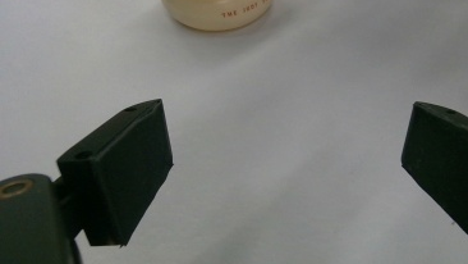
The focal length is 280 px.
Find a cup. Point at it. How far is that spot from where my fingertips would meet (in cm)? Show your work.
Where the fingertips would meet: at (283, 129), depth ≈ 10.8 cm
Cup: at (219, 7), depth ≈ 21.6 cm
Ahead = object depth - fingertip depth = 21.6 - 10.8 = 10.8 cm
Right of the fingertips ≈ -4.5 cm
Down from the fingertips ≈ -10.0 cm
Total distance = √(ahead² + right² + down²) = √(10.8² + (-4.5)² + (-10.0)²) = 15.4 cm
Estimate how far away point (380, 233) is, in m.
0.150
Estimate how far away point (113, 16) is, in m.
0.258
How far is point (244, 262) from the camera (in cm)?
14.4
